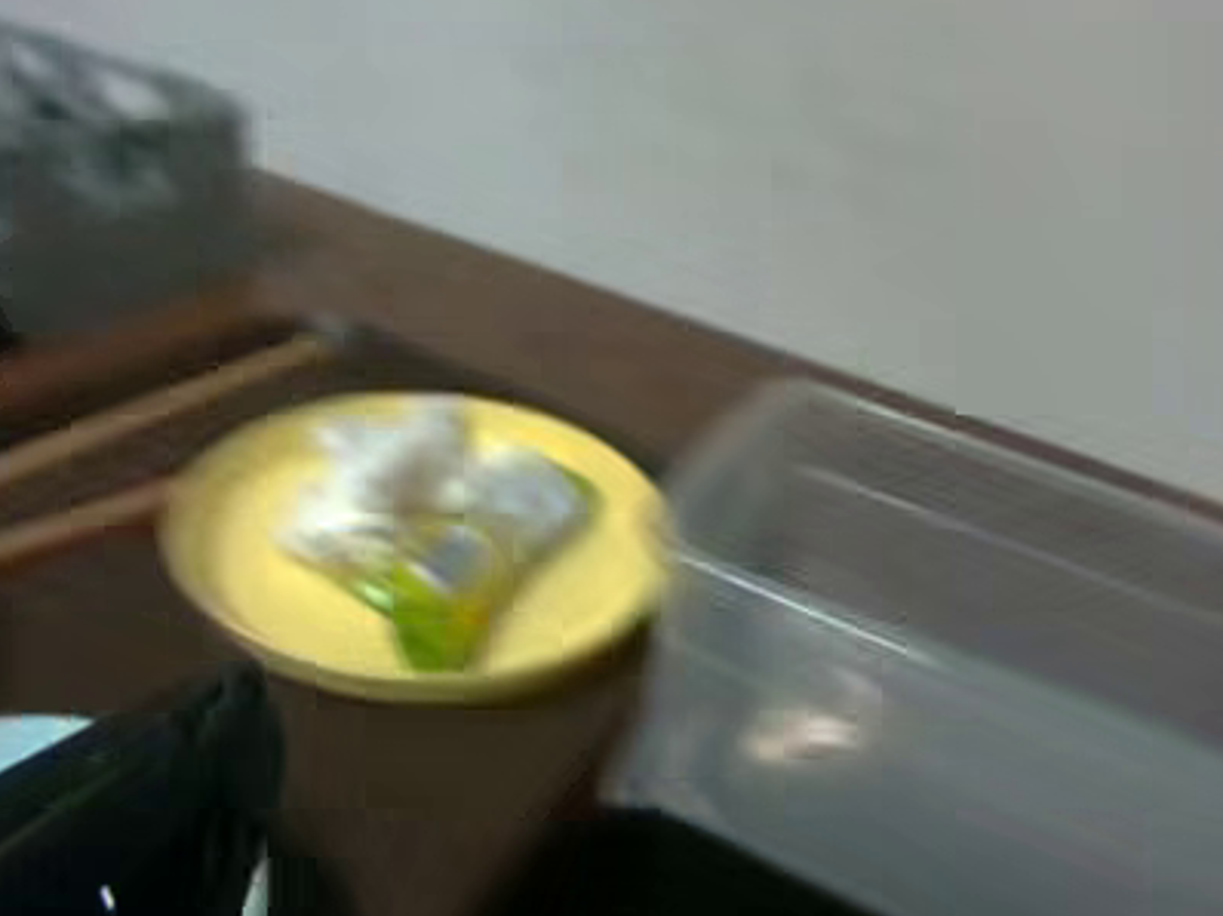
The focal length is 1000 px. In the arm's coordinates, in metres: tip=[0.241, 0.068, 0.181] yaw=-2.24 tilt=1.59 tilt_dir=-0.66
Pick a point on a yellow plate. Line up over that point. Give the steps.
Yellow plate: pixel (284, 610)
Going straight down, the gripper lands: below the image
Gap right in the image ≈ -0.140 m
Gap up in the image ≈ 0.213 m
Image right, in the arm's axes = (cos(yaw), sin(yaw)) = (cos(-2.24), sin(-2.24)) = (-0.620, -0.784)
Image up, in the arm's axes = (-sin(yaw), cos(yaw)) = (0.784, -0.620)
Move = gap right · image right + gap up · image up = -0.140 · (-0.620, -0.784) + 0.213 · (0.784, -0.620) = (0.254, -0.022) m
Goal = tip + move = (0.241, 0.068) + (0.254, -0.022) = (0.495, 0.046) m
Length of the move = √(0.254² + (-0.022)²) = 0.255 m
Lined up before the move (within 0.02 m)? 0.255 ≥ 0.02, so no
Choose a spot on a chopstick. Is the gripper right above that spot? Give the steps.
Chopstick: pixel (26, 542)
Going straight down, the gripper lands: below the image
Gap right in the image ≈ -0.238 m
Gap up in the image ≈ 0.226 m
Image right, in the arm's axes = (cos(yaw), sin(yaw)) = (cos(-2.24), sin(-2.24)) = (-0.620, -0.784)
Image up, in the arm's axes = (-sin(yaw), cos(yaw)) = (0.784, -0.620)
Move = gap right · image right + gap up · image up = -0.238 · (-0.620, -0.784) + 0.226 · (0.784, -0.620) = (0.325, 0.046) m
Goal = tip + move = (0.241, 0.068) + (0.325, 0.046) = (0.566, 0.114) m
Length of the move = √(0.325² + 0.046²) = 0.328 m
Lined up (within 0.02 m)? 0.328 ≥ 0.02, so no
